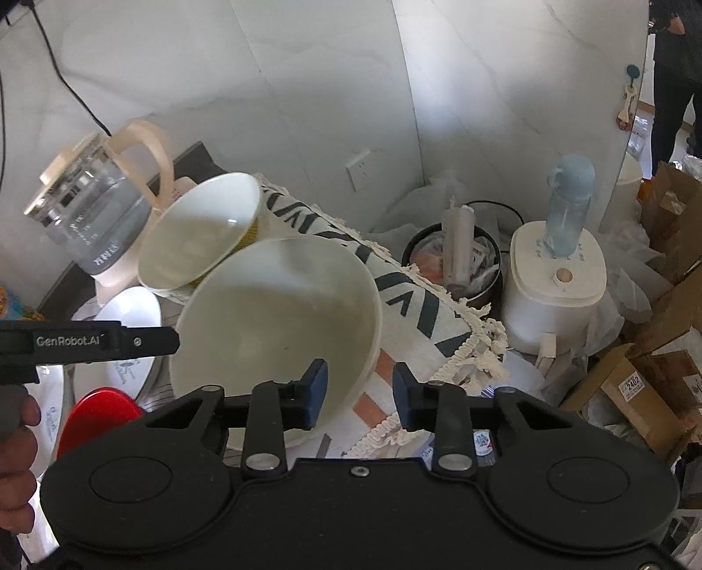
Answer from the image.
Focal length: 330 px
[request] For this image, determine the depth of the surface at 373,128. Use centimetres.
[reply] 73.4 centimetres
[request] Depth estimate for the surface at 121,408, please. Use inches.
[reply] 7.8 inches
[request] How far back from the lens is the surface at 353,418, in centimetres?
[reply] 22.8 centimetres
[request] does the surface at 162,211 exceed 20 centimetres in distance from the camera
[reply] yep
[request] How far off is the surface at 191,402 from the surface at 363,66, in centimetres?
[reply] 75.4 centimetres
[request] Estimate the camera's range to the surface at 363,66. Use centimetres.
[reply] 60.7 centimetres
